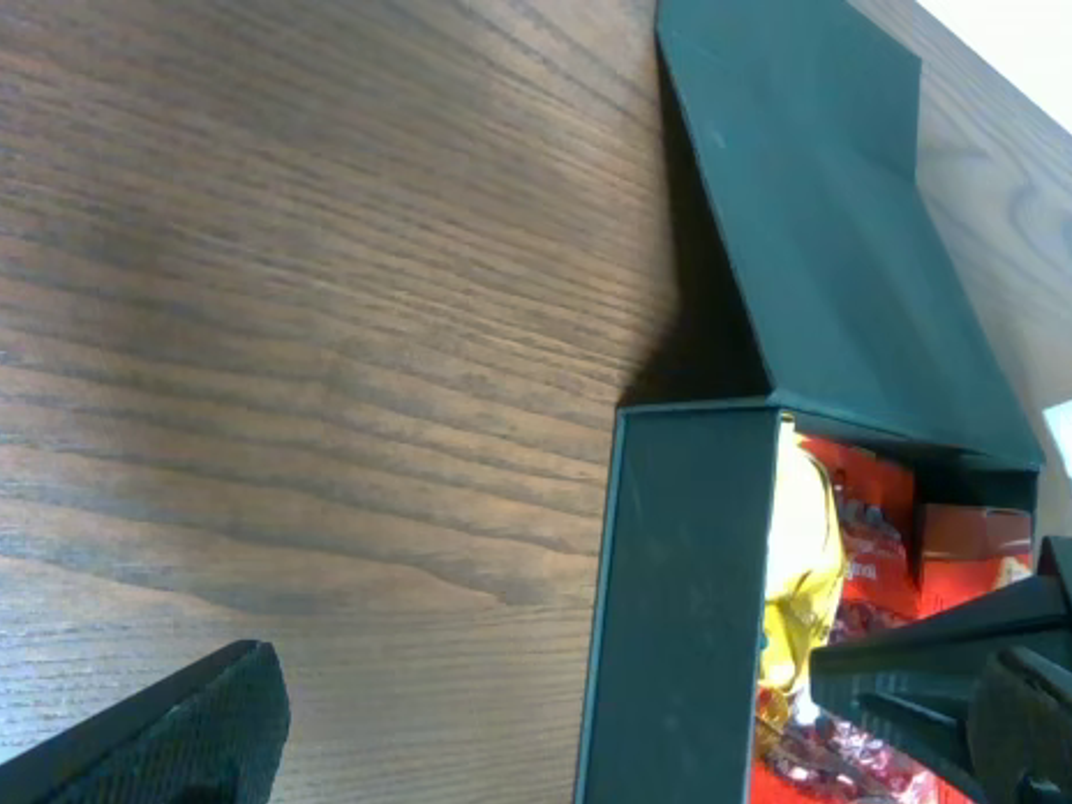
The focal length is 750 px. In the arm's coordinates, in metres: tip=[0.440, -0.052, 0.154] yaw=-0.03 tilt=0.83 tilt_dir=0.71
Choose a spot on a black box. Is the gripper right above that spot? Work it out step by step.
Black box: pixel (793, 82)
Where the gripper would land: (270, 556)
Error right in the picture ≈ 0.231 m
Error up in the picture ≈ 0.219 m
Picture right, in the arm's axes = (cos(yaw), sin(yaw)) = (cos(-0.03), sin(-0.03)) = (1.000, -0.030)
Picture up, in the arm's axes = (-sin(yaw), cos(yaw)) = (0.030, 1.000)
Move = error right × picture right + error up × picture up = 0.231 × (1.000, -0.030) + 0.219 × (0.030, 1.000) = (0.238, 0.212) m
New position = tip + move = (0.440, -0.052) + (0.238, 0.212) = (0.678, 0.160) m
Distance to move = √(0.238² + 0.212²) = 0.319 m
Lined up (within 0.02 m)? 0.319 ≥ 0.02, so no
